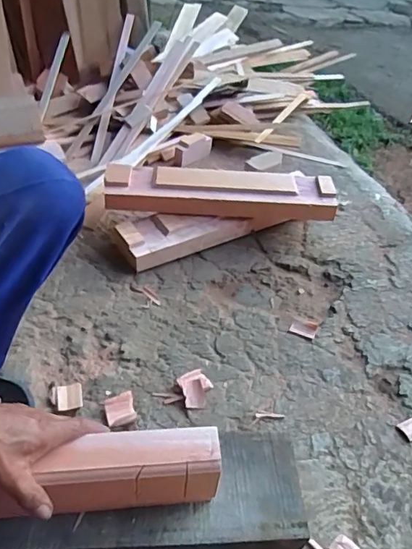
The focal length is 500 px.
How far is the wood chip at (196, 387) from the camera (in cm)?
81.9
